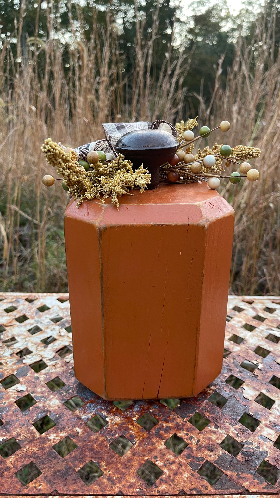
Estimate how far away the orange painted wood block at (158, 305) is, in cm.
20.3
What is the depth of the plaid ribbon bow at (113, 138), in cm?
23.2
